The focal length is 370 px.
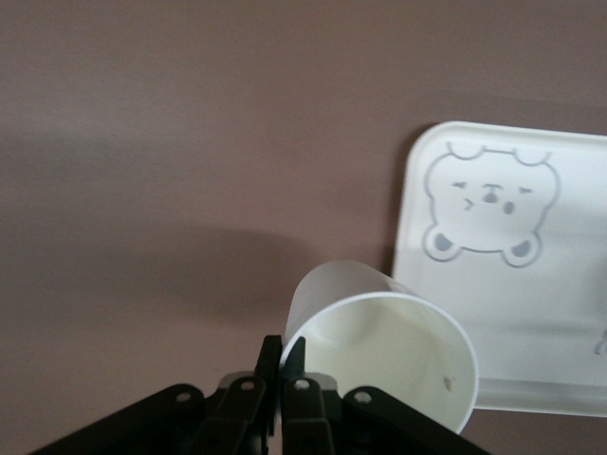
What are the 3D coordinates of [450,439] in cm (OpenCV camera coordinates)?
(3.7, 5.3, 9.4)

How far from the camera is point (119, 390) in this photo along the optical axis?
29.7 centimetres

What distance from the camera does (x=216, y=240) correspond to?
0.909ft

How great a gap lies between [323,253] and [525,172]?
162 mm

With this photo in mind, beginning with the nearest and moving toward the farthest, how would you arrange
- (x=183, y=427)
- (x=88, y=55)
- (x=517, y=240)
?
(x=183, y=427) → (x=88, y=55) → (x=517, y=240)

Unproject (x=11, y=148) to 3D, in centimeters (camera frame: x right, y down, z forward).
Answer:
(-21.2, -6.0, 26.2)

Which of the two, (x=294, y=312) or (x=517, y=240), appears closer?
(x=294, y=312)

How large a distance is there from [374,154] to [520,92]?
0.114 meters

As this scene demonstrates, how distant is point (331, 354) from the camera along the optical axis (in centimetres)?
22.3

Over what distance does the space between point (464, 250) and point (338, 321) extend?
121 mm

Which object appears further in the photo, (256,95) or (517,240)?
(517,240)

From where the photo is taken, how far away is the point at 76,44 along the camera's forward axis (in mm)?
251

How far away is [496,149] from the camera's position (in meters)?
0.267

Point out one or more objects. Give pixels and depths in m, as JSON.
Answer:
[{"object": "cup", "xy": [379, 352], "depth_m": 0.211}]

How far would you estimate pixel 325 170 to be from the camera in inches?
10.62

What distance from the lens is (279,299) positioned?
28.7cm

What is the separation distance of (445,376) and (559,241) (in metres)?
0.185

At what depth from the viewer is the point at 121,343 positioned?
11.41 inches
